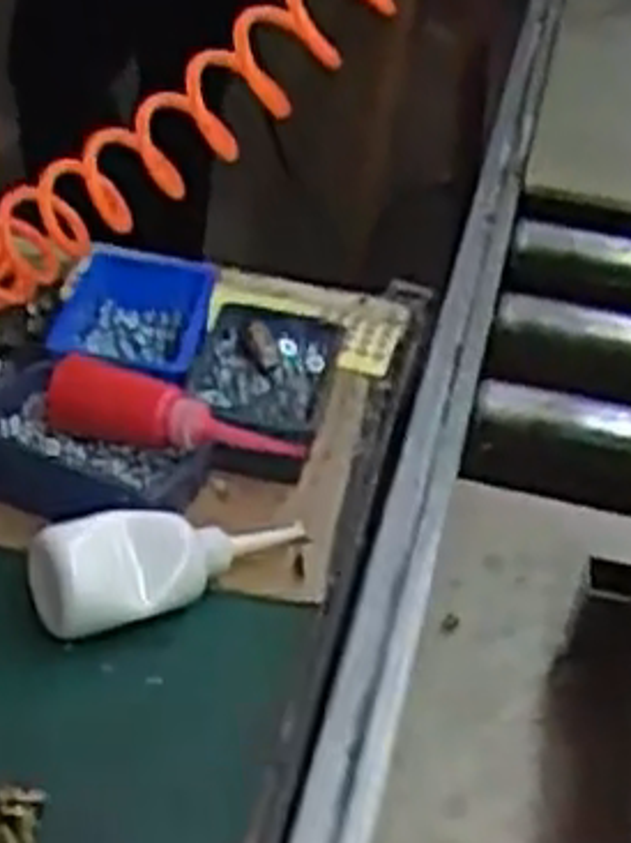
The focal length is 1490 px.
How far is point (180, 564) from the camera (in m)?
0.853
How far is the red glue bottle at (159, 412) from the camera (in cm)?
94.4
